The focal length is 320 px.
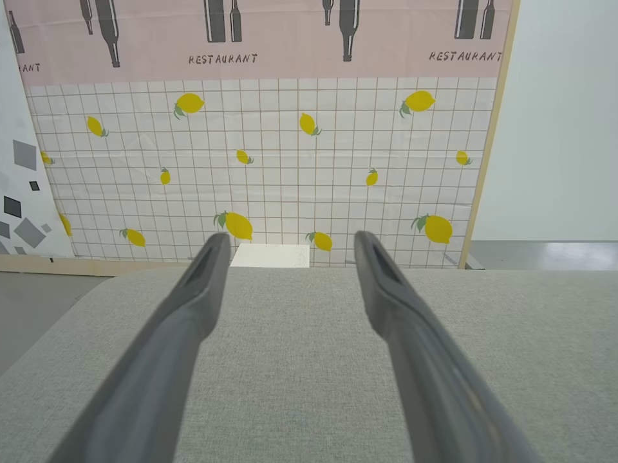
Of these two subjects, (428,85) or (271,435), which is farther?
(428,85)

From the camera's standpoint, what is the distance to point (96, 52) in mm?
714

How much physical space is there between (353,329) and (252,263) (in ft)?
1.83

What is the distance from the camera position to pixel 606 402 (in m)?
0.26

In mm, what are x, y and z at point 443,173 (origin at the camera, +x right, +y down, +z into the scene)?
(348, -153, 863)

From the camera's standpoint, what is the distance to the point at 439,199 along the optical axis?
892 millimetres

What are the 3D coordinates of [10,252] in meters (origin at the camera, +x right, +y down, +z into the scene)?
(-1.000, 0.073, 0.951)

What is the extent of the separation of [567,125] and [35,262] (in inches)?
68.16

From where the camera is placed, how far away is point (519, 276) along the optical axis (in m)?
0.43

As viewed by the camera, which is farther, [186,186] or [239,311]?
[186,186]

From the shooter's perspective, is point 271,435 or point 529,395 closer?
point 271,435

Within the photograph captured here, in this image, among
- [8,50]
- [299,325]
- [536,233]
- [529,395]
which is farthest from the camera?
[536,233]

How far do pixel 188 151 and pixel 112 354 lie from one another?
2.119 ft

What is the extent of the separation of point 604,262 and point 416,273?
3.398 feet

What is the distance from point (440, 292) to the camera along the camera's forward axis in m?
0.39

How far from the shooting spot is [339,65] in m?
0.75

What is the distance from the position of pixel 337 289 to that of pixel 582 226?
113.4cm

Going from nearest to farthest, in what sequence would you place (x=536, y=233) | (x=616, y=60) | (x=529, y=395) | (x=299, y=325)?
(x=529, y=395)
(x=299, y=325)
(x=616, y=60)
(x=536, y=233)

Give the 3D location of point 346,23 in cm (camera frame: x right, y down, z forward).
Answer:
(8.5, -47.8, 71.4)

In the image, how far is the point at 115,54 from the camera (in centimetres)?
72.0

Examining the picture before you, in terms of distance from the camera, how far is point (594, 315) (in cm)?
35.9

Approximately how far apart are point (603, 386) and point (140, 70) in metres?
0.97

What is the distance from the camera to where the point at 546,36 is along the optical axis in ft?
2.89
